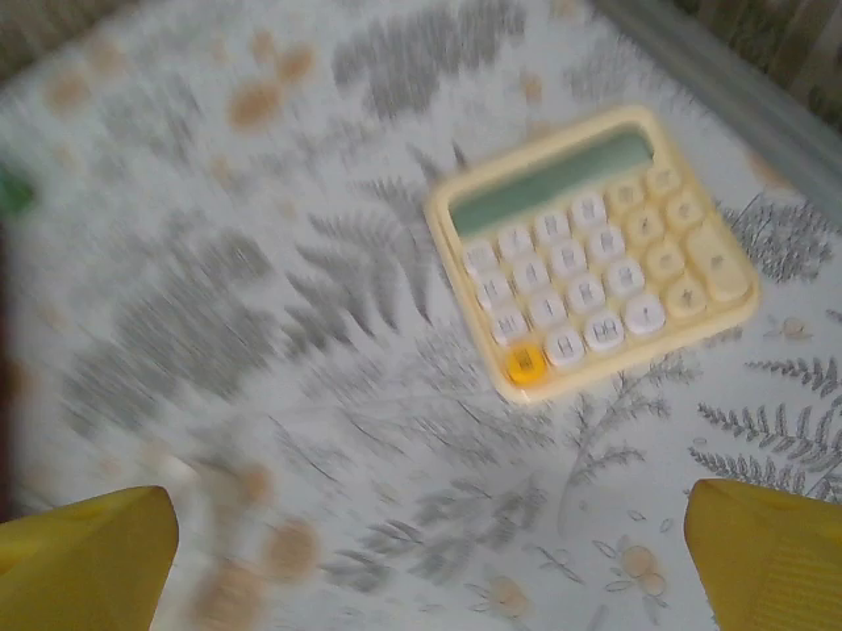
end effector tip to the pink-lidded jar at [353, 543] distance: No pink-lidded jar visible
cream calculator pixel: [592, 251]
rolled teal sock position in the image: No rolled teal sock visible
